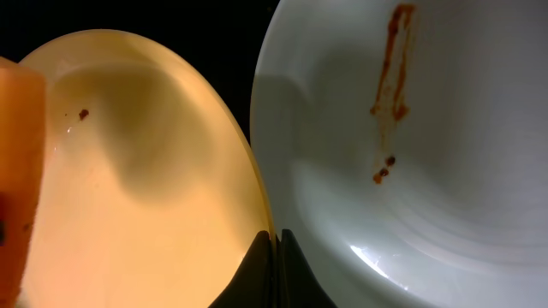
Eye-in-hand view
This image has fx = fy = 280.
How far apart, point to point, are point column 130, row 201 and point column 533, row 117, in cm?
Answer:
Roughly 16.9 cm
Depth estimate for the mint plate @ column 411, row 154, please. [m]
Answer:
Roughly 0.108 m
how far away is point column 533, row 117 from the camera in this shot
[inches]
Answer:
Roughly 3.7 in
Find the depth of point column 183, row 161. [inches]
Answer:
Roughly 5.0 in
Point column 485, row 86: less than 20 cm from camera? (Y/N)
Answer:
Y
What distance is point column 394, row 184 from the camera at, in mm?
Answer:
Roughly 111 mm
